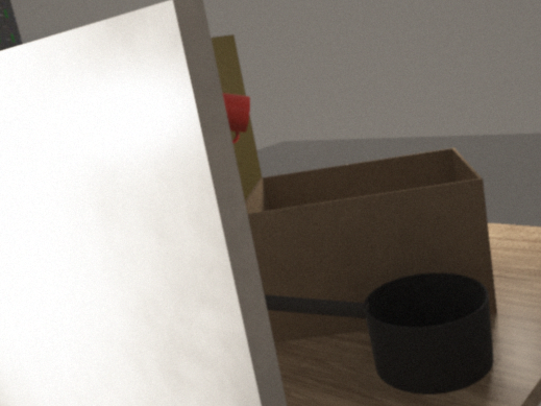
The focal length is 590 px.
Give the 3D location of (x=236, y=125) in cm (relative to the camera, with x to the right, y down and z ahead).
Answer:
(-8.1, -18.5, 142.6)

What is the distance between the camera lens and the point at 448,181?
111.5cm

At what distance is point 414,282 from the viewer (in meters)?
0.880

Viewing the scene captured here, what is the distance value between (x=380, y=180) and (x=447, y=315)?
338 mm

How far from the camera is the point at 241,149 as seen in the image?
1757mm

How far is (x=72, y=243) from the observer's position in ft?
1.611

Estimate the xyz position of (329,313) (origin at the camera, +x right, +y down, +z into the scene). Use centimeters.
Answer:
(8.4, 15.4, 82.7)

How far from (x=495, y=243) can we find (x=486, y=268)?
317 mm

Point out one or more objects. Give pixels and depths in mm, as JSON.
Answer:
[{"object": "pot", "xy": [418, 348], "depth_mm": 731}]

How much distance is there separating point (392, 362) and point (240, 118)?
0.802m

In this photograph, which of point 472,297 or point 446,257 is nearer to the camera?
point 472,297

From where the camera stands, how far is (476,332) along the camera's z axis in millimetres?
734

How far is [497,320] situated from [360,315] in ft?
0.771

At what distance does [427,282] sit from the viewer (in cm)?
87.6

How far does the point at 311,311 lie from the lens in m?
0.833

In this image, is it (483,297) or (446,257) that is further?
(446,257)

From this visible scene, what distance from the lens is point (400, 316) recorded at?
0.887 metres

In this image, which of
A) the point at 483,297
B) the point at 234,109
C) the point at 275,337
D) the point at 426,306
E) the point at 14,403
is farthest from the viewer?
the point at 234,109
